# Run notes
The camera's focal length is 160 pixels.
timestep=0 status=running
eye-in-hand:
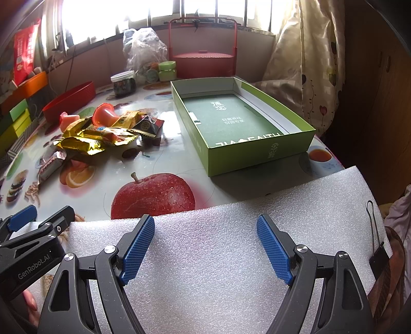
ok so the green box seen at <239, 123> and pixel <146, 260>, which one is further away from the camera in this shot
Between the green box seen at <239, 123> and pixel <146, 260>, the greater distance from the camera belongs to the green box seen at <239, 123>.

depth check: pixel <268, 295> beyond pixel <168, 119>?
No

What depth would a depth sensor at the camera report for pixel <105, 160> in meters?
The estimated depth of pixel <105, 160> from the camera is 0.177 m.

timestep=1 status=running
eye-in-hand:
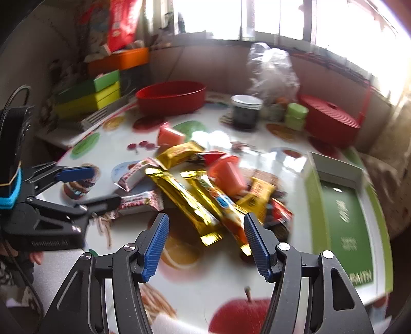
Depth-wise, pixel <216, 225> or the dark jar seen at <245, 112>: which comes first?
From the camera's viewpoint, the closer of pixel <216, 225> and the dark jar seen at <245, 112> is pixel <216, 225>.

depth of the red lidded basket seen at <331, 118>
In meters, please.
The z-distance from the camera to the red lidded basket seen at <331, 118> is 0.278 m.

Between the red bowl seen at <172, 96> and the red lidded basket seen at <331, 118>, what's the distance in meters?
A straight line from the red bowl seen at <172, 96> to the red lidded basket seen at <331, 118> would be 0.404 m long.

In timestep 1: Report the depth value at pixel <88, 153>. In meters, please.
Pixel <88, 153> has a depth from the camera of 0.287 m.

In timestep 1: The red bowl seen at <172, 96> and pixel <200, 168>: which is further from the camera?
Of the red bowl seen at <172, 96> and pixel <200, 168>, the one farther from the camera is the red bowl seen at <172, 96>.

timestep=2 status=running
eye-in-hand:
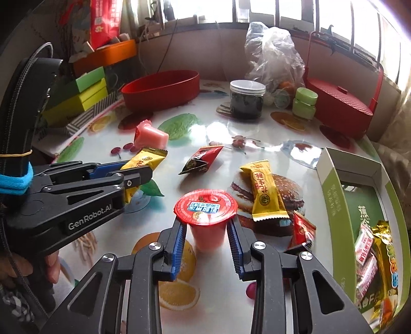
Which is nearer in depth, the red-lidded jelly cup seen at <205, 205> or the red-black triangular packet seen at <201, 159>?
The nearer to the camera, of the red-lidded jelly cup seen at <205, 205> and the red-black triangular packet seen at <201, 159>, is the red-lidded jelly cup.

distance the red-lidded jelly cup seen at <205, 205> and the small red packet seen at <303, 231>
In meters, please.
The straight-line distance between the red-lidded jelly cup seen at <205, 205> and the small red packet seen at <303, 231> is 0.092 m.

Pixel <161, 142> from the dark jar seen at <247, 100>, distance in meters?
From pixel <161, 142> to the dark jar seen at <247, 100> it is 0.174 m.

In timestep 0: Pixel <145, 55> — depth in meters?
The distance between the camera and pixel <145, 55> comes out to 0.364 m.

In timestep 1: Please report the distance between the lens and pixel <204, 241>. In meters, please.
From where the picture was taken, pixel <204, 241> is about 0.147 m away.

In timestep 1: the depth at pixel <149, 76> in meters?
The depth of pixel <149, 76> is 0.590 m.

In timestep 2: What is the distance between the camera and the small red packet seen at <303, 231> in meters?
The picture puts the small red packet seen at <303, 231> at a depth of 0.115 m.

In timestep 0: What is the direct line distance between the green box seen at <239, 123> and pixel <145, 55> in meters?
The vector from the green box seen at <239, 123> to pixel <145, 55> has a length of 0.407 m.

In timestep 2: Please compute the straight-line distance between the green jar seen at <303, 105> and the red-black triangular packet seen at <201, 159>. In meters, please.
The estimated distance from the red-black triangular packet seen at <201, 159> to the green jar seen at <303, 105> is 0.253 m.

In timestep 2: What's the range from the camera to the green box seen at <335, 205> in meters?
Along the camera's viewing axis, the green box seen at <335, 205> is 0.126 m out.

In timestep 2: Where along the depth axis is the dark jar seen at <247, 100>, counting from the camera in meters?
Seen from the camera, the dark jar seen at <247, 100> lies at a depth of 0.264 m.

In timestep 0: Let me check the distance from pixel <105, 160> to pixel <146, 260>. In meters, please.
Pixel <105, 160> and pixel <146, 260> are 0.142 m apart.

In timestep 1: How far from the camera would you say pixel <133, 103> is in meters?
From the look of it, pixel <133, 103> is 0.498 m from the camera.

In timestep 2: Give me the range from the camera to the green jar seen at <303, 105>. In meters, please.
Measured from the camera, the green jar seen at <303, 105> is 0.258 m away.

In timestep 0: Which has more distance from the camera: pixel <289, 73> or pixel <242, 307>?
Ranking pixel <242, 307> and pixel <289, 73> by depth, the farther comes out as pixel <289, 73>.

